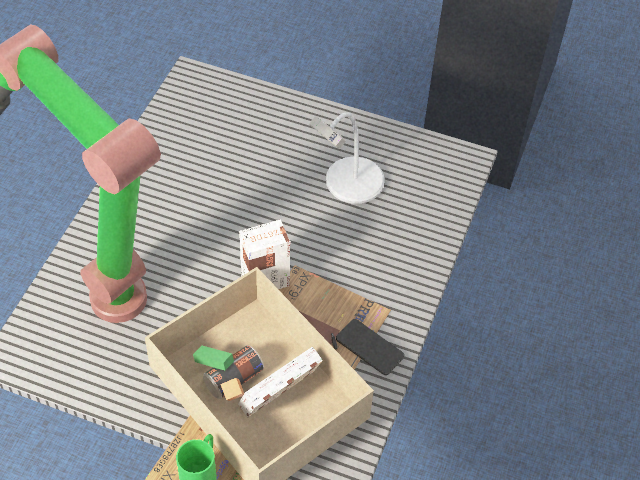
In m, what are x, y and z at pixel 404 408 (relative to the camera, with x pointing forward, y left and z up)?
(3.417, -0.253, -0.504)

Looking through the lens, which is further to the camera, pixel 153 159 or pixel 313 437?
pixel 313 437

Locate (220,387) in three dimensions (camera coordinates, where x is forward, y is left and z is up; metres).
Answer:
(2.436, 0.212, -0.315)

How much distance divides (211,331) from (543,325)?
1.40 metres

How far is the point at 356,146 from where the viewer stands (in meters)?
2.74

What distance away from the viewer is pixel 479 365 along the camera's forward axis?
138.33 inches

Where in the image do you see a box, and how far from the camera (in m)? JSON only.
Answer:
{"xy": [267, 252], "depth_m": 2.528}

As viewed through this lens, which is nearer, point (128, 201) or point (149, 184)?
point (128, 201)

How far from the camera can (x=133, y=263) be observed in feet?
8.26

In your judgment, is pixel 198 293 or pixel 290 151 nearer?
pixel 198 293

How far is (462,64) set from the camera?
11.712 ft

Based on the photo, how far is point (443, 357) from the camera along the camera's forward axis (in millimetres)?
3527

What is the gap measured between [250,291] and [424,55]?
6.506 ft

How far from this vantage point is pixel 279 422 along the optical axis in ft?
8.05

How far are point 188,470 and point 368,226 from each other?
762 mm

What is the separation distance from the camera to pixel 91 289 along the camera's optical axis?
2.55 m

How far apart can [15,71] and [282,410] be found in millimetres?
910

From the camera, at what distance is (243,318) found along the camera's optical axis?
260.7 centimetres
